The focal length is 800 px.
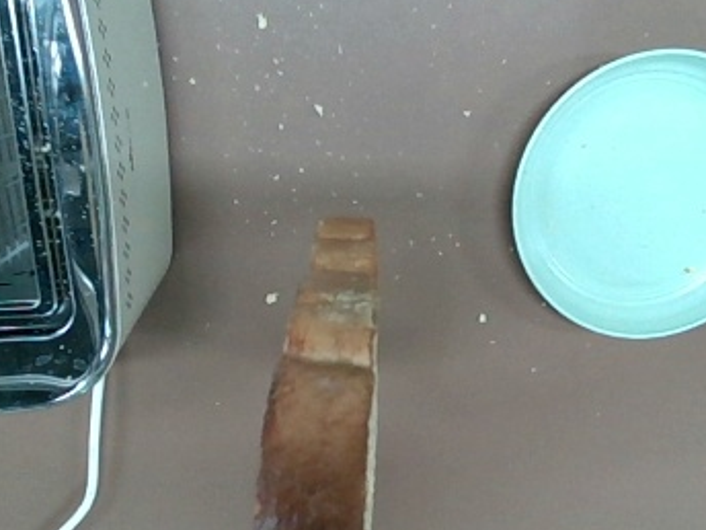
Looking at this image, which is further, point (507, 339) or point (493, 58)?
point (507, 339)

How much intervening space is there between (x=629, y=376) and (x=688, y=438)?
76 millimetres

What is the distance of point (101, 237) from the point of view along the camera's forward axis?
1.187ft

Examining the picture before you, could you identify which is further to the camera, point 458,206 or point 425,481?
point 425,481

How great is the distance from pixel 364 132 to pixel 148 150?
0.486 feet

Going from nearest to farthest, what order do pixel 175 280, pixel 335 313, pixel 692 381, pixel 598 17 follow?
pixel 335 313, pixel 598 17, pixel 175 280, pixel 692 381

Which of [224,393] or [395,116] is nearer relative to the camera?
[395,116]

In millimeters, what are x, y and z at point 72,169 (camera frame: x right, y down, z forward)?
(-121, -41, 347)

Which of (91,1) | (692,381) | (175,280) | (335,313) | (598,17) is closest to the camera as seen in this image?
(335,313)

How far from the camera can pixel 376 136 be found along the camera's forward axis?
1.749ft

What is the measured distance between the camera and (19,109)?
1.111 ft

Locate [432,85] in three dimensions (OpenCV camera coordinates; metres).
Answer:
(0.052, -0.118, 0.526)

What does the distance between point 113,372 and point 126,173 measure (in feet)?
0.73

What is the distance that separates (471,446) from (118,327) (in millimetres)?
317

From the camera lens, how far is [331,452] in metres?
0.13

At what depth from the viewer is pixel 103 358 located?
38.1 cm

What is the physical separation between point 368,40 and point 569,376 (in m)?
0.28

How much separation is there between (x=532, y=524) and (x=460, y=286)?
0.21 meters

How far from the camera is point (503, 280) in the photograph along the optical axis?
1.858ft

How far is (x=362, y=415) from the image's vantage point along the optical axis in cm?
13.1

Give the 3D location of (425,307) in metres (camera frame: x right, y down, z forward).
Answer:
(0.052, 0.030, 0.570)

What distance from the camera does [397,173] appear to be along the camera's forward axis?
541mm

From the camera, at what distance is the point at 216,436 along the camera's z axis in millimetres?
590
